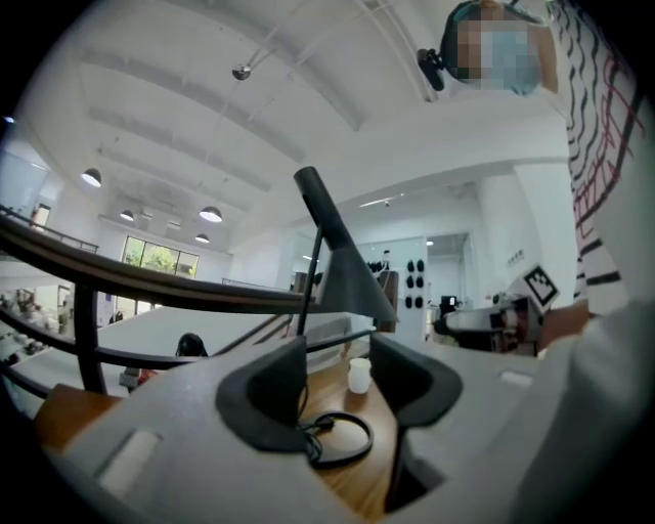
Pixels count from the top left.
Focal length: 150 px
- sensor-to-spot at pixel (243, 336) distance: 5 ft
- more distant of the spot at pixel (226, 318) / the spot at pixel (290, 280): The spot at pixel (290, 280)
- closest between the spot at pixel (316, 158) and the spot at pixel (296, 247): The spot at pixel (316, 158)
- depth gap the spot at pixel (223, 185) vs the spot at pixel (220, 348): 7 ft
